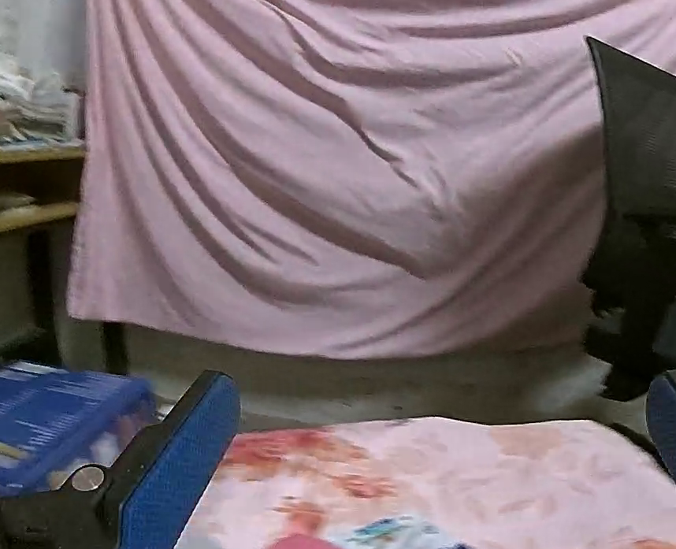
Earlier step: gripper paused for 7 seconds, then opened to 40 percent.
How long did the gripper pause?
7 seconds
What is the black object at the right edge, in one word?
chair
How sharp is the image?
soft and somewhat blurry
If I'm looking through this camera, how far away is the spot at (399, 542)?
28.4 centimetres
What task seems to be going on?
unclear, no handling visible
